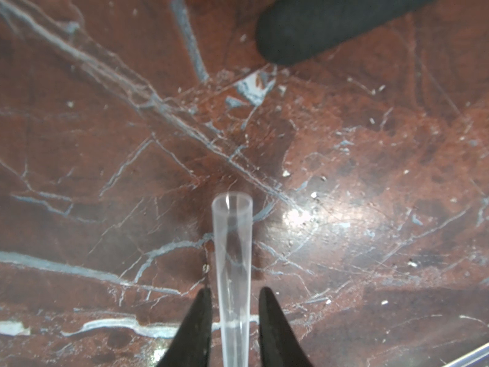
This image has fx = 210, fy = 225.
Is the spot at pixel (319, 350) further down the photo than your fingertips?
yes

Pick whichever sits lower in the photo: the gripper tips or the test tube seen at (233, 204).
the gripper tips

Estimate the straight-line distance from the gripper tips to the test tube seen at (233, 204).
4.3 centimeters

